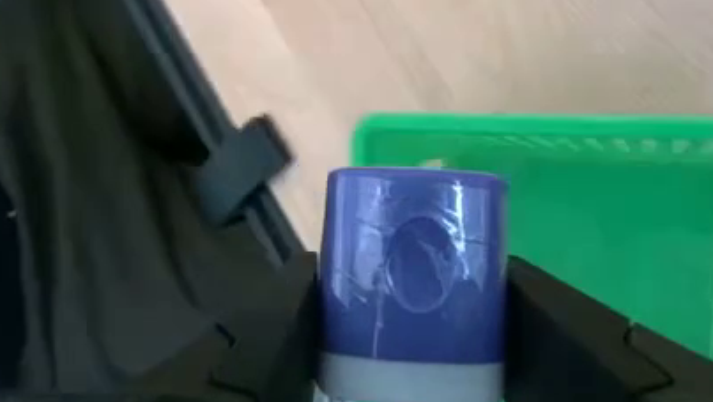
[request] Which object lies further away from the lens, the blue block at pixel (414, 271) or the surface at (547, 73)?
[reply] surface at (547, 73)
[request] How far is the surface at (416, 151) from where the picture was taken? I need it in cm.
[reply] 17.9
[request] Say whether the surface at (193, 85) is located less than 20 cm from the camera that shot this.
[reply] No.
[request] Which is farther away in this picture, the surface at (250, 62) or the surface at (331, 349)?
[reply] surface at (250, 62)
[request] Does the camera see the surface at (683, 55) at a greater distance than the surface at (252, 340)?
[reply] Yes.
